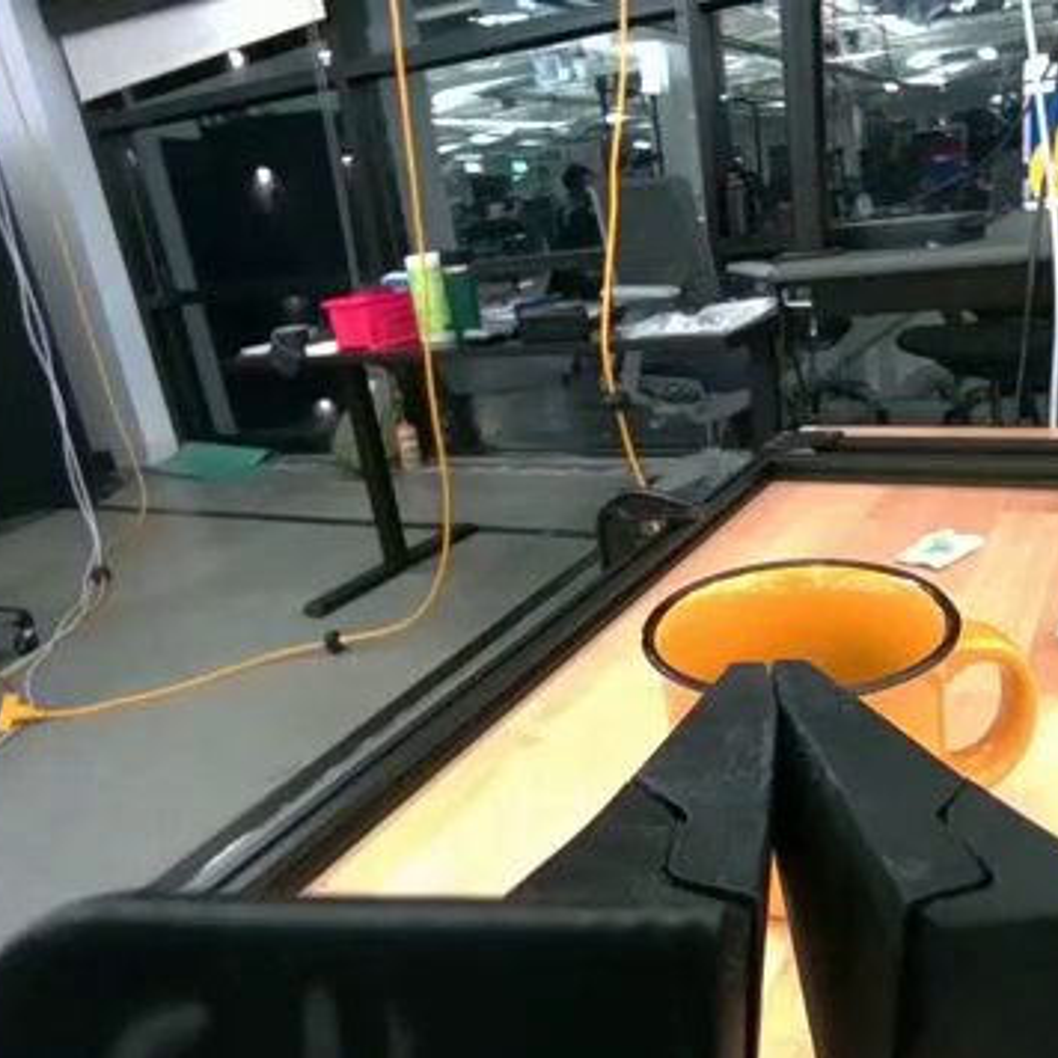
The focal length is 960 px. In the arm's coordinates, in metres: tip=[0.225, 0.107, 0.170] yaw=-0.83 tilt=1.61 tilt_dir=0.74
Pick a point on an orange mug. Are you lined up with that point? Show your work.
Orange mug: pixel (857, 619)
Going straight down, the gripper lands: below the picture
Error right in the picture: about 0.051 m
Error up in the picture: about 0.259 m
Picture right, in the arm's axes = (cos(yaw), sin(yaw)) = (cos(-0.83), sin(-0.83)) = (0.675, -0.738)
Picture up, in the arm's axes = (-sin(yaw), cos(yaw)) = (0.738, 0.675)
Move = error right * picture right + error up * picture up = 0.051 * (0.675, -0.738) + 0.259 * (0.738, 0.675) = (0.226, 0.137) m
Goal = tip + move = (0.225, 0.107) + (0.226, 0.137) = (0.451, 0.244) m
Distance to move = sqrt(0.226^2 + 0.137^2) = 0.264 m
Lined up (within 0.02 m)? 0.264 >= 0.02, so no
